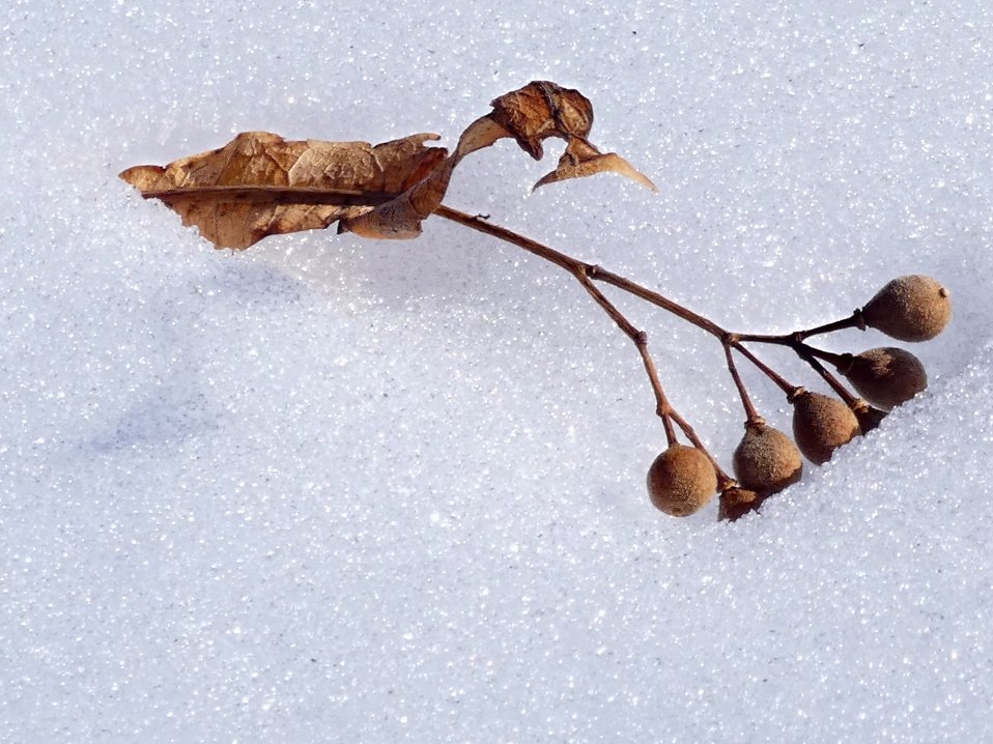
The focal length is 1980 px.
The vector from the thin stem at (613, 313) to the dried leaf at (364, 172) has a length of three centimetres.
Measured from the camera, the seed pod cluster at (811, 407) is nineteen centimetres away.
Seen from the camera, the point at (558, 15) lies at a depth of twenty-one centimetres.
